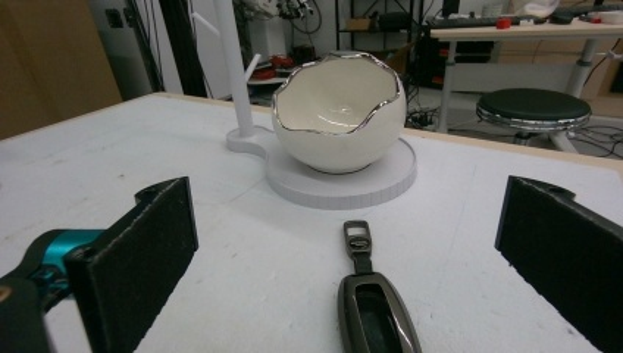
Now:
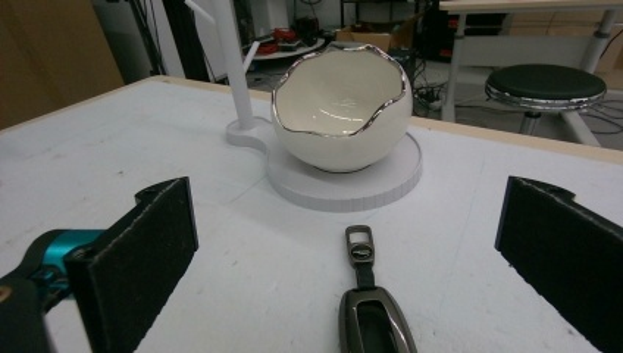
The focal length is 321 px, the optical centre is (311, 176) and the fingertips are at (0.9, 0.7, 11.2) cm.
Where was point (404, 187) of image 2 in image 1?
[400, 186]
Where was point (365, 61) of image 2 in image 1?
[361, 68]
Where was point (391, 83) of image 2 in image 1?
[386, 88]
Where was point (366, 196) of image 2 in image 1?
[363, 193]
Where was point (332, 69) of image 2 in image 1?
[330, 77]
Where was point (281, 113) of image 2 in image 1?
[281, 115]
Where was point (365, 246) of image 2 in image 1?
[363, 238]
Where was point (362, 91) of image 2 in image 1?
[358, 98]
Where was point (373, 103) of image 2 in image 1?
[369, 109]
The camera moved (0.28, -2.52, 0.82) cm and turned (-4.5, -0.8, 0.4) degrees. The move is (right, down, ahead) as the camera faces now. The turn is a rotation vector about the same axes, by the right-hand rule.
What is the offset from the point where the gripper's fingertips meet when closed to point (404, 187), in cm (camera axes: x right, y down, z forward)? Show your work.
In image 1: (400, 186)
Lens distortion: small
Corrected for the turn = (400, 186) rotated by (4.5, 0.8, -0.4) degrees = (405, 160)
Shift in y = 160 - 187 = -27 px
Pixels from centre = 160 - 176 = -16 px
Depth = (focal length * move down - pixels from centre * move ahead) / shift = (321 * (-2.52) - (-16) * 0.82) / (-27) = (-808.92 - (-13.12)) / (-27) = -795.8 / (-27) = 29.5 cm
Right of the camera ~ 8.7 cm
Down from the camera ~ 1.1 cm
From the fingertips = (right, down, depth) - fingertips = (8.7, 1.1, 29.5) - (0.9, 0.7, 11.2) = (7.8, 0.4, 18.3) cm
Between the fingers? no
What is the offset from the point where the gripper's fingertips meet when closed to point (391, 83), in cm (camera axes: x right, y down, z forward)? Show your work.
In image 1: (386, 88)
Lens distortion: small
Corrected for the turn = (386, 88) rotated by (4.5, 0.8, -0.4) degrees = (392, 59)
Shift in y = 59 - 83 = -24 px
Pixels from centre = 59 - 176 = -117 px
Depth = (focal length * move down - pixels from centre * move ahead) / shift = (321 * (-2.52) - (-117) * 0.82) / (-24) = (-808.92 - (-95.94)) / (-24) = -712.98 / (-24) = 29.7 cm
Right of the camera = (x - centre x) * depth / focal length = (391 - 311) * 29.7 / 321 = 7.4 cm
Down from the camera = (y - centre y) * depth / focal length = (83 - 176) * 29.7 / 321 = -8.6 cm
From the fingertips = (right, down, depth) - fingertips = (7.4, -8.6, 29.7) - (0.9, 0.7, 11.2) = (6.5, -9.3, 18.5) cm
Between the fingers? no
